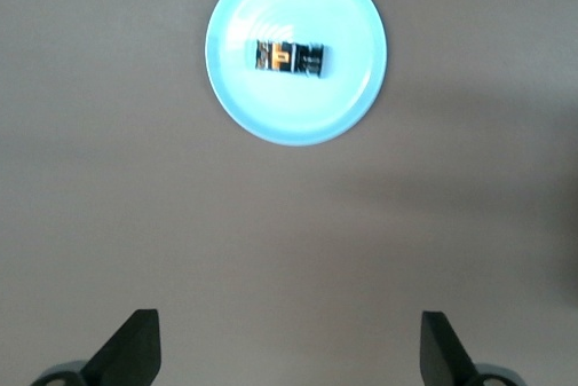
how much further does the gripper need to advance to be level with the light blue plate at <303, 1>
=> 305 millimeters forward.
